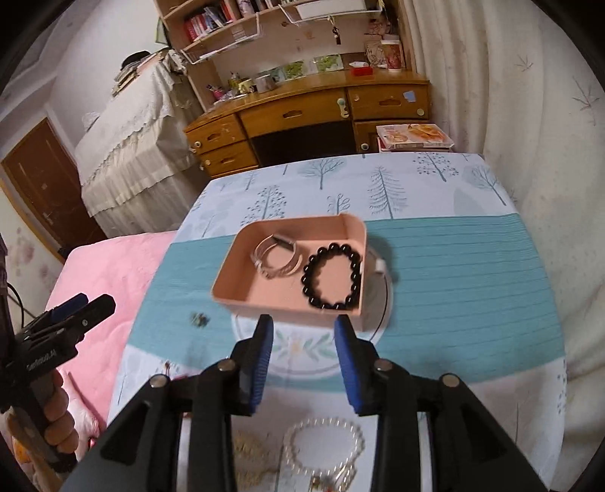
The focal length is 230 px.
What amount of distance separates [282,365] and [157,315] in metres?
0.246

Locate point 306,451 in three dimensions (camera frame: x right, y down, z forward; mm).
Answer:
(3, 187, 170)

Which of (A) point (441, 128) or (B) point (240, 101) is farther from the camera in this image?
(B) point (240, 101)

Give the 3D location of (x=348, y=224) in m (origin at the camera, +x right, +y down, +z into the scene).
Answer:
(0.057, -0.046, 0.287)

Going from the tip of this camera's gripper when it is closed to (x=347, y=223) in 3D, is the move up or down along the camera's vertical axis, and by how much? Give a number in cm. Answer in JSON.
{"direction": "up", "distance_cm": 8.3}

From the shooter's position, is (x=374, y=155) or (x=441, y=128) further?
(x=441, y=128)

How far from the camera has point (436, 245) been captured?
0.268 meters

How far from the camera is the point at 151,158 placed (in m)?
1.005

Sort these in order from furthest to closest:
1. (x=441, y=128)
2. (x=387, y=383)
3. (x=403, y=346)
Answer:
1. (x=441, y=128)
2. (x=403, y=346)
3. (x=387, y=383)

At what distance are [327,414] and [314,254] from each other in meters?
0.200

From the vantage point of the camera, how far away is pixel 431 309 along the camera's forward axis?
0.223 metres

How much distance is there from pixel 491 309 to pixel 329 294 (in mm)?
199

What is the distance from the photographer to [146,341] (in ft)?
0.991

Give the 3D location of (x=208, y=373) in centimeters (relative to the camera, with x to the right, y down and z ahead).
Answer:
(-3.5, 4.1, 7.2)

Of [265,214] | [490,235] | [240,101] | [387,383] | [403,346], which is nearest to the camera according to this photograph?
[387,383]

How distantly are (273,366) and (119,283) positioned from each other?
747mm

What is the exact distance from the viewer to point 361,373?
0.249ft

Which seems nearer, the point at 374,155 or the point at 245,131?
the point at 374,155

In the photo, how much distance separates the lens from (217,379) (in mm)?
70

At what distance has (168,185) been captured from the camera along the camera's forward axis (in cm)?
115.5

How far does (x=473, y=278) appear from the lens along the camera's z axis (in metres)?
0.225

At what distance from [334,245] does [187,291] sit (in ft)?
0.795

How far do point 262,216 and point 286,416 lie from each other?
1.027 feet

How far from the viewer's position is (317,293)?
27.3 cm

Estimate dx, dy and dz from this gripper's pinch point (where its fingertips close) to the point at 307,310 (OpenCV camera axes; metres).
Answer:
(0.003, 0.011, 0.087)

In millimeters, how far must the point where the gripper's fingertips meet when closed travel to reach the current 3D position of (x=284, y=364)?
132

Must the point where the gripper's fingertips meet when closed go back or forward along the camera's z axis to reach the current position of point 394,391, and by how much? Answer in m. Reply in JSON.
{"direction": "back", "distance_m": 0.066}
